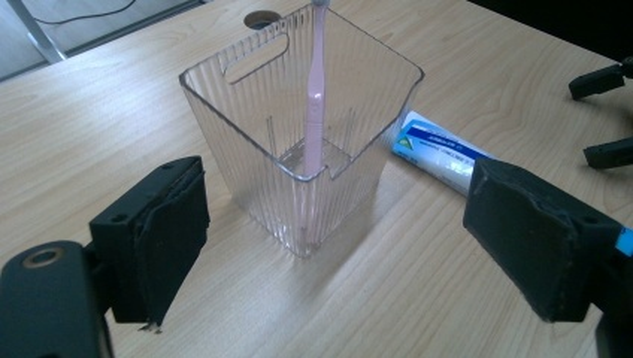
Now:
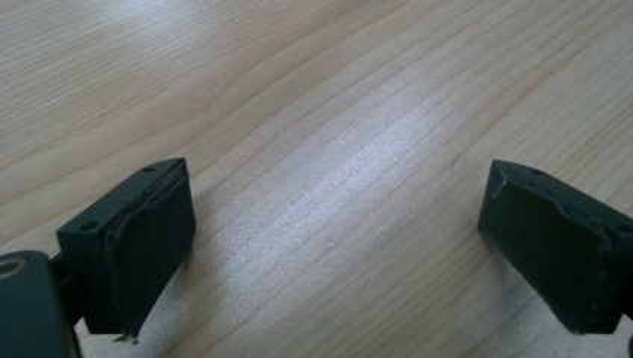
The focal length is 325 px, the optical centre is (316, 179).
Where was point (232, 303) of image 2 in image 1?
out of view
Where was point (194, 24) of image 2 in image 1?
[186, 344]
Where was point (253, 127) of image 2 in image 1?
out of view
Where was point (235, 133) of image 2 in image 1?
out of view
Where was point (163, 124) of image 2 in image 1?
out of view
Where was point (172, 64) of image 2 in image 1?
out of view
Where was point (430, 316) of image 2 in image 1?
out of view
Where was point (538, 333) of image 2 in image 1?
out of view
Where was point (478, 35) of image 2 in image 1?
[376, 321]
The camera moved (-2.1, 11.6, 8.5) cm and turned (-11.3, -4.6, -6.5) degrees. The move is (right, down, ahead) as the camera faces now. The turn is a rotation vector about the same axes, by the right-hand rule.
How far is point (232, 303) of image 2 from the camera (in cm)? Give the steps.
Same point in image 1: out of view, so can't triangulate
Estimated depth ≈ 9.2 cm
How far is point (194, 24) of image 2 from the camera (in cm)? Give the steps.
Same point in image 1: (186, 344)
Lens distortion: small
Corrected for the turn = (186, 344) rotated by (11.3, 4.6, 6.5) degrees = (211, 254)
Disparity in y = 254 - 24 = 230 px
Pixels from centre = 254 - 179 = 75 px
Depth = (focal length · move down - pixels from centre · move ahead) / disparity = (325 · 11.6 - 75 · 8.5) / 230 = (3770 - 637.5) / 230 = 3132.5 / 230 = 13.6 cm
